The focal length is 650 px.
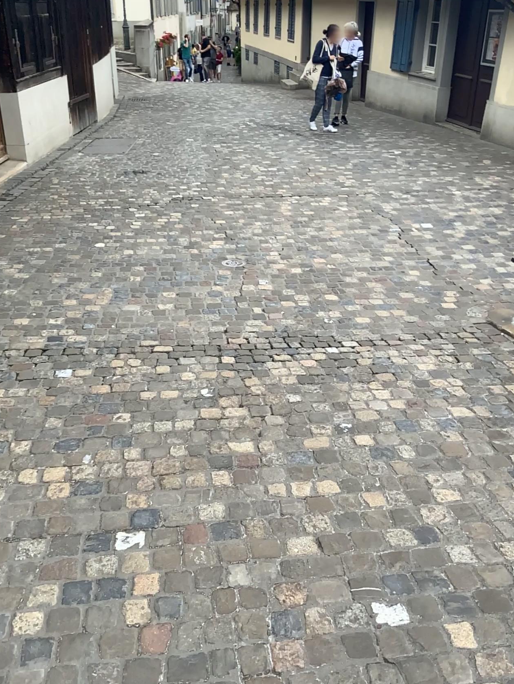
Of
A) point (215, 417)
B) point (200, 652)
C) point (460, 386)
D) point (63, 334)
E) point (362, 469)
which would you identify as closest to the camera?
point (200, 652)

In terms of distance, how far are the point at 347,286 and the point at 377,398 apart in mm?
1577

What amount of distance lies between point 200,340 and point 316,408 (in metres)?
0.95

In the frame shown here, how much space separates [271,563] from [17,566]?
2.57ft

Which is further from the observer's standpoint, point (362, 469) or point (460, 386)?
point (460, 386)

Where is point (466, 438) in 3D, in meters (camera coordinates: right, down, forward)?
(0.89, 0.41, 2.74)

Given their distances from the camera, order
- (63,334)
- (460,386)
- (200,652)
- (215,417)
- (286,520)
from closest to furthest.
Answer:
1. (200,652)
2. (286,520)
3. (215,417)
4. (460,386)
5. (63,334)

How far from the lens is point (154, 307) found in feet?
13.4

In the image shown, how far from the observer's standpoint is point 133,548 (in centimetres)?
209

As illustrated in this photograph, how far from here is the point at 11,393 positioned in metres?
3.04

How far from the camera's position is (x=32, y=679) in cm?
164

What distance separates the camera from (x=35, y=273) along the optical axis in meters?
4.60

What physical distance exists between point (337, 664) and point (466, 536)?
2.30ft

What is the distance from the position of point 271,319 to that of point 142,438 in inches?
57.6

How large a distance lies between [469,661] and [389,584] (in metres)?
0.32

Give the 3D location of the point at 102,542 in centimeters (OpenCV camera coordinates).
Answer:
(-50, 65, 211)

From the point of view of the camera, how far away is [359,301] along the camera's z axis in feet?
13.9

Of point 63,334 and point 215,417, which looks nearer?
point 215,417

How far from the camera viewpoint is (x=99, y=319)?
3.89 meters

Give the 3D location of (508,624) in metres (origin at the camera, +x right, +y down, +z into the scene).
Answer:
(0.70, 0.79, 1.80)

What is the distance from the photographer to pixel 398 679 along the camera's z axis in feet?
5.39

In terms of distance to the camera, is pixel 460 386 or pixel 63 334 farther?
pixel 63 334

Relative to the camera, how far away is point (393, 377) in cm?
326
